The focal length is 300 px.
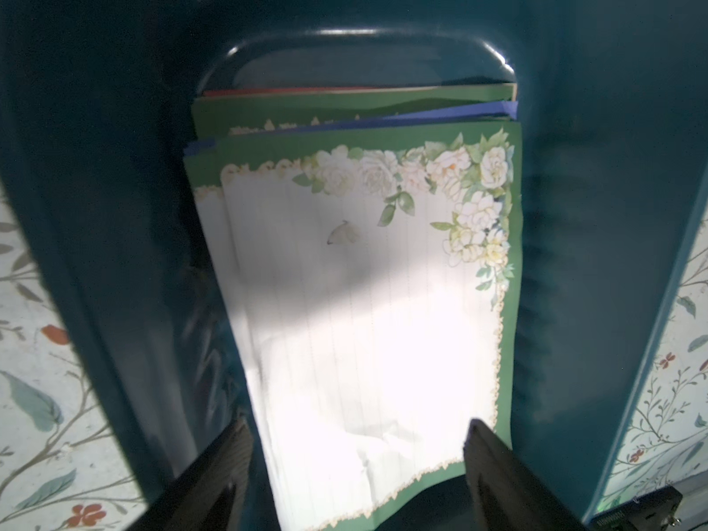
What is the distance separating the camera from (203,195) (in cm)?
9.8

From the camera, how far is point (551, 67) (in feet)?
0.359

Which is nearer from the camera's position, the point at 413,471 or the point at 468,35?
the point at 468,35

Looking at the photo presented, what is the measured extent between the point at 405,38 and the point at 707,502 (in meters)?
0.611

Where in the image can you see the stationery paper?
(359,298)

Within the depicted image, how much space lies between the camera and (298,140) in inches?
3.92

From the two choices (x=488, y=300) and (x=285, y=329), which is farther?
(x=488, y=300)

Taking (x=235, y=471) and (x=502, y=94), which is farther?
(x=502, y=94)

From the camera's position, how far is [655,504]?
31.7cm

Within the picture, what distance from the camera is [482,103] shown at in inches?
4.26

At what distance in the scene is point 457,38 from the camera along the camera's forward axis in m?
0.108

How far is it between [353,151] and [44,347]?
13.7 cm

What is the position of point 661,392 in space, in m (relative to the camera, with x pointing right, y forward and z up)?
(0.263, 0.253, -0.102)

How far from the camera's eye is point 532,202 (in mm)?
139

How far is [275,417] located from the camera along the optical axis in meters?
0.125

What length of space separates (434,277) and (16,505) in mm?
209

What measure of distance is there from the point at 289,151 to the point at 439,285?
0.268 feet

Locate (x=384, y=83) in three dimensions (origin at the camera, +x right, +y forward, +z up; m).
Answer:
(0.012, 0.113, 0.064)
